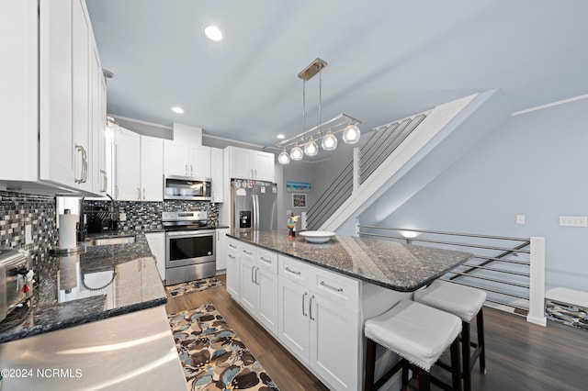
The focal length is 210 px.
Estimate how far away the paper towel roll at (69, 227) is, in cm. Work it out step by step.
Edges: (68, 209), (67, 250)
Physical size: about 31.3 cm
Size in pixels = sqrt((68 - 67)^2 + (250 - 209)^2) = 41 px
Distance from the camera = focal length * physical size / size in pixels = 210 * 31.3 / 41 = 160.3 cm
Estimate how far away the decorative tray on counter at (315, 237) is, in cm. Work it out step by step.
Edges: (299, 234), (335, 234)
Physical size: about 37.0 cm
Size in pixels = 335 - 299 = 36 px
Distance from the camera = focal length * physical size / size in pixels = 210 * 37.0 / 36 = 215.8 cm
